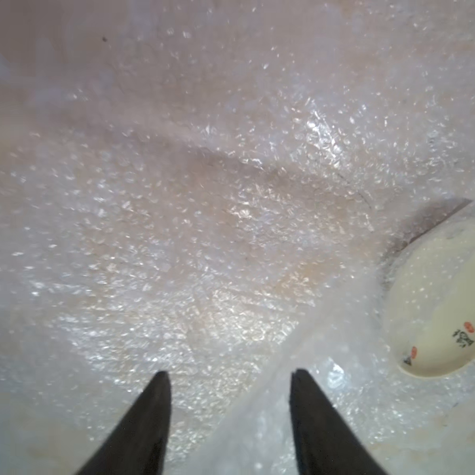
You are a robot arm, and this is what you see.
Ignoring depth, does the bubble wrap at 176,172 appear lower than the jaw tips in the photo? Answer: No.
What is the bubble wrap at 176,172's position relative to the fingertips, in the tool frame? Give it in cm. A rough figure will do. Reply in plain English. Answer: For the jaws to reach the bubble wrap at 176,172, they need to travel 4 centimetres to the left, 4 centimetres up and 13 centimetres forward.
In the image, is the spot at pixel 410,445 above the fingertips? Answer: No.
